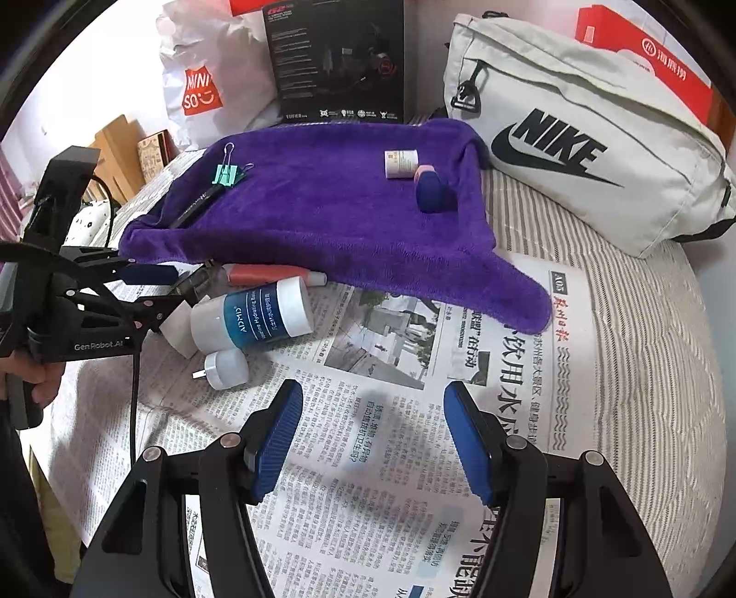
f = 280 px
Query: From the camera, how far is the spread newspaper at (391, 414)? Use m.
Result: I'd estimate 0.148 m.
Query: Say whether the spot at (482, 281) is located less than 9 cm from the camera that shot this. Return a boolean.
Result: False
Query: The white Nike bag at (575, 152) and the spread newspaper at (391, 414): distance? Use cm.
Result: It comes to 28.1 cm.
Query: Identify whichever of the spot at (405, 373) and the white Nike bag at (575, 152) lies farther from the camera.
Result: The white Nike bag at (575, 152), by depth.
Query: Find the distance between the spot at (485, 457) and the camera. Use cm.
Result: The camera is 7.0 cm from the spot at (485, 457).
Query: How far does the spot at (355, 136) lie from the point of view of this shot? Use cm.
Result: The spot at (355, 136) sits about 28.9 cm away.
